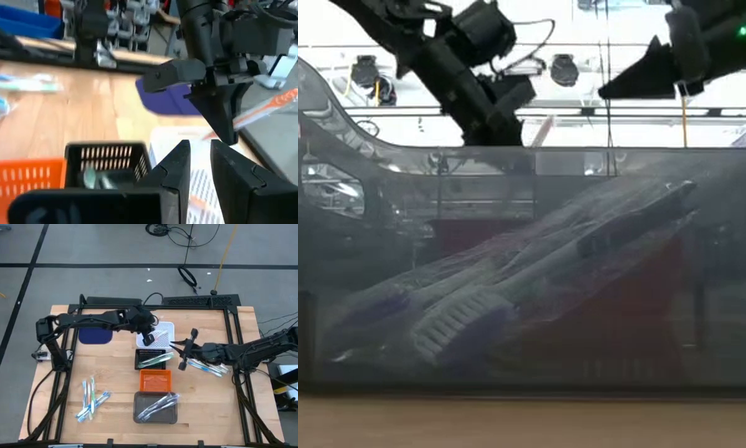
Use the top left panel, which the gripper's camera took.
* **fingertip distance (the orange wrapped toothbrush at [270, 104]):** 11.8 cm
